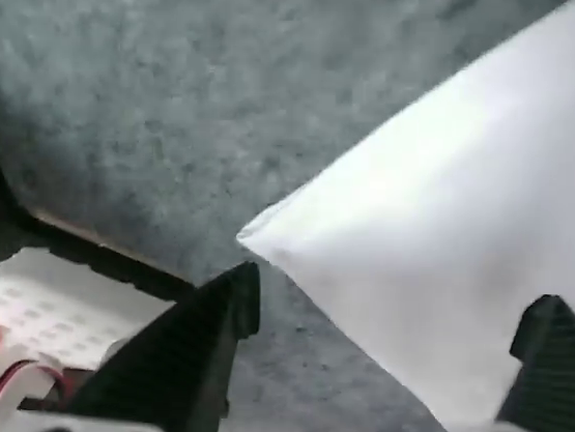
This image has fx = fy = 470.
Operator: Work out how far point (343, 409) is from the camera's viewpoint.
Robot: 18.6 centimetres
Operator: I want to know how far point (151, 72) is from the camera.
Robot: 11.4 centimetres
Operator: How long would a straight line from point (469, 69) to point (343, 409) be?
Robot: 13.9 centimetres
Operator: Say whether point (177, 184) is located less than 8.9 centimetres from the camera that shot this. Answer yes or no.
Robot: no
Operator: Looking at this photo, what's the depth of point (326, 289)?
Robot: 14.8 centimetres
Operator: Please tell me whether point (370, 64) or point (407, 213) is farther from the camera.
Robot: point (407, 213)
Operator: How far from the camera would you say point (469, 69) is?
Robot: 10.0 centimetres
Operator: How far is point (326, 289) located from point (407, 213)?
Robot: 3.8 centimetres
